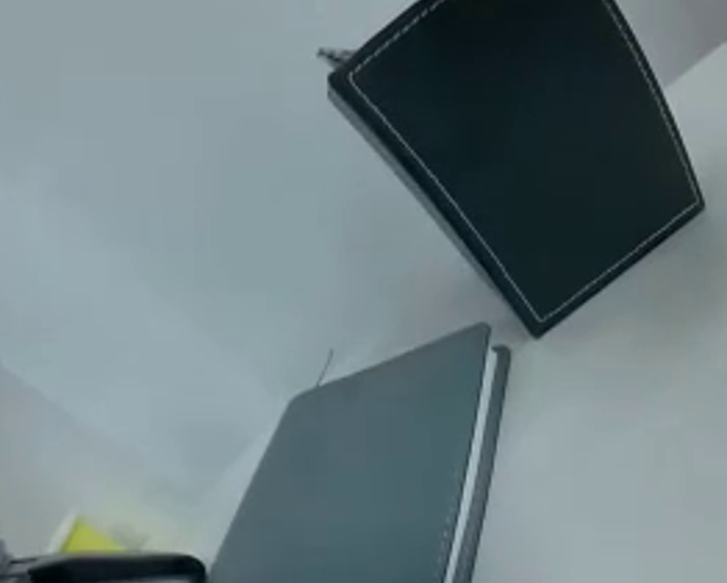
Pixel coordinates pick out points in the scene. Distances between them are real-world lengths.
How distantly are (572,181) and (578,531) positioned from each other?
0.11 meters

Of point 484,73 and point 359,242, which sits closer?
point 484,73

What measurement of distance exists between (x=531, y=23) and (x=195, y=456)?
13.95 inches

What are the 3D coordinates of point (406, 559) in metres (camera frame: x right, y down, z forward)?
(0.013, 0.082, 0.110)

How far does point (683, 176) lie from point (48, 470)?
45.5 cm

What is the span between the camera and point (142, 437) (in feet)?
0.99

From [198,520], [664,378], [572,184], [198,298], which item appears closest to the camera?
[664,378]

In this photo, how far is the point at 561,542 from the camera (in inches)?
3.64

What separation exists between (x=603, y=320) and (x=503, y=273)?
0.04 metres

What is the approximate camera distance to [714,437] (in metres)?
0.08

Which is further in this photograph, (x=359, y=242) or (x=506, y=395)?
(x=359, y=242)

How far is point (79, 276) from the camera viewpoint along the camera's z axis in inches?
11.97

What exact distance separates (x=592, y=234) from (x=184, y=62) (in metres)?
0.30

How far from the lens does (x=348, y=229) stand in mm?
316

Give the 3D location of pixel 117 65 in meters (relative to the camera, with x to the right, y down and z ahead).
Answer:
(-0.182, -0.178, 0.285)

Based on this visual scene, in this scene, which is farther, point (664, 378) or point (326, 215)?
point (326, 215)

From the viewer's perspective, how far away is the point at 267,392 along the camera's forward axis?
0.34 m

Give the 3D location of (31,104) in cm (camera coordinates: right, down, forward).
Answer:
(-25.8, -16.1, 28.0)

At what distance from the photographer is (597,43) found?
0.12m

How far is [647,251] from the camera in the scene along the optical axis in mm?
145

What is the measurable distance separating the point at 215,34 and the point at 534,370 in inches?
12.38

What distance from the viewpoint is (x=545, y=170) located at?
13.1 cm

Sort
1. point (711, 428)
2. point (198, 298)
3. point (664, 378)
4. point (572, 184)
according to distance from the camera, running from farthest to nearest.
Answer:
1. point (198, 298)
2. point (572, 184)
3. point (664, 378)
4. point (711, 428)
